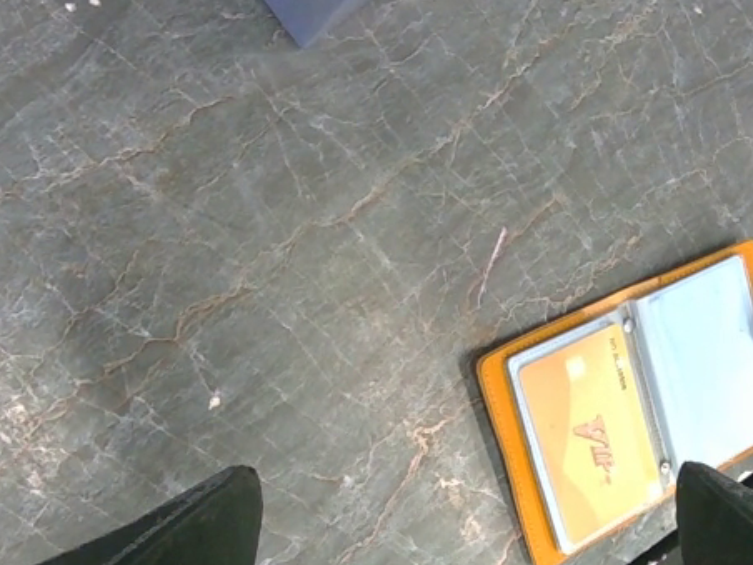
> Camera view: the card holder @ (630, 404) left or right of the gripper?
Relative to the end effector, the card holder @ (630, 404) falls on the right.
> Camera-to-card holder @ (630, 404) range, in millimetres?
The camera sees the card holder @ (630, 404) at a depth of 323 mm.
